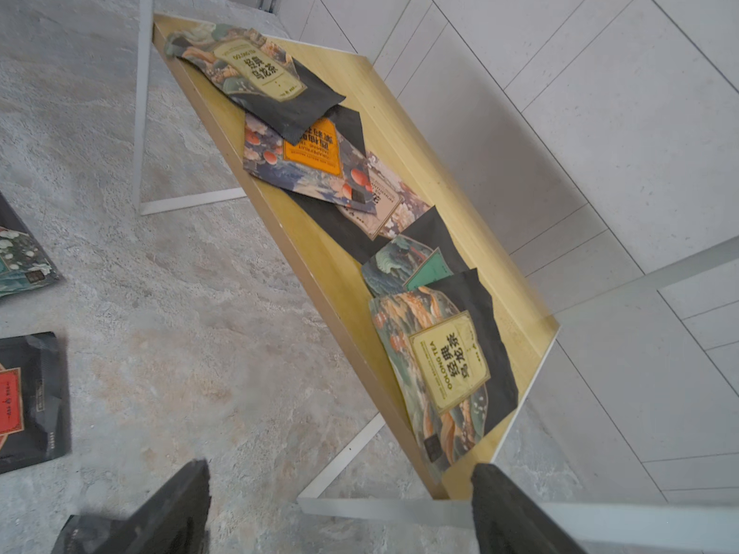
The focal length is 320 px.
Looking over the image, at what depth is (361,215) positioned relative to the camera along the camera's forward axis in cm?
19.3

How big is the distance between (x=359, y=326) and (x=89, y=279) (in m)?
0.239

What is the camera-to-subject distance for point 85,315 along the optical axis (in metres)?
0.224

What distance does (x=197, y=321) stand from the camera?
0.892ft

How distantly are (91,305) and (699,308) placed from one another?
1.959ft

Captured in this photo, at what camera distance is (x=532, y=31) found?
41.9cm

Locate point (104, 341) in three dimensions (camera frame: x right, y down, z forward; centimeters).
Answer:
(-20.4, 4.6, 22.3)

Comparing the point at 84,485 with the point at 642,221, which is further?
the point at 642,221

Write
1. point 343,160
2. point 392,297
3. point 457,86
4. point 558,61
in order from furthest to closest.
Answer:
point 457,86 > point 558,61 > point 343,160 > point 392,297

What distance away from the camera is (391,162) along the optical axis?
0.794 ft

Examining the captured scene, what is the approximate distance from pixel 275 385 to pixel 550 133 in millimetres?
429

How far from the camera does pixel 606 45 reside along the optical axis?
0.383 meters

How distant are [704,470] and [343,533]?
0.447 metres

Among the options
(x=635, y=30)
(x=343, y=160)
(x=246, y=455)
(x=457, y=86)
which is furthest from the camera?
(x=457, y=86)

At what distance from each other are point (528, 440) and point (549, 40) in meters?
0.468

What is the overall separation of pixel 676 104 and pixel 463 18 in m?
0.262

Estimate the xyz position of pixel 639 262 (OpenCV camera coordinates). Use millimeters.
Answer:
(313, -15, 408)

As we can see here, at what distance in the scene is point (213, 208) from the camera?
0.342 metres

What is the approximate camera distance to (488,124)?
46.9 cm

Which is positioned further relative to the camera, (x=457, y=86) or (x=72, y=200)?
(x=457, y=86)

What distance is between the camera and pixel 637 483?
45.5cm

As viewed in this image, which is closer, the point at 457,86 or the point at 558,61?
the point at 558,61

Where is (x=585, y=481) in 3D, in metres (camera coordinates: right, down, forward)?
(0.311, 0.279, 0.482)
